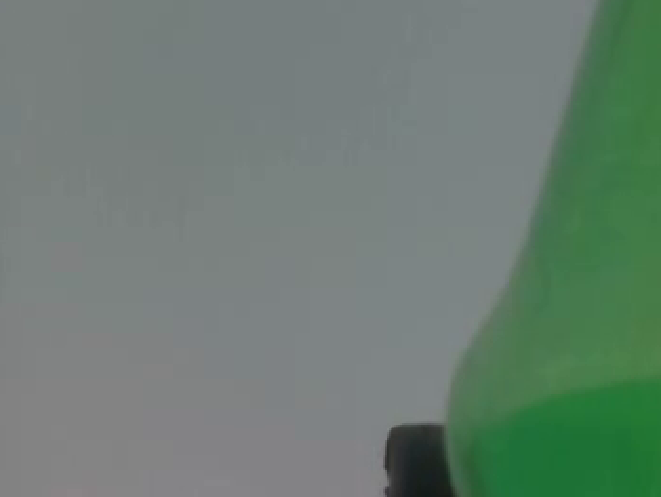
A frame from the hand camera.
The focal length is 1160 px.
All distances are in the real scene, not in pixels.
Q1. How far is pixel (x=305, y=185) away from pixel (x=280, y=334)?
A1. The distance is about 5 centimetres.

Q2. depth of pixel (x=280, y=334)
A2. The camera is 36 centimetres from pixel (x=280, y=334).

Q3. What's the depth to pixel (x=404, y=269)?
A3. 36 centimetres.

Q4. depth of pixel (x=305, y=185)
A4. It's about 34 centimetres away.

Q5. What's the camera depth reading for pixel (x=315, y=214)?
A5. Roughly 34 centimetres.

Q6. Find the distance between pixel (x=294, y=294) and the camera.
A6. Depth: 35 centimetres.

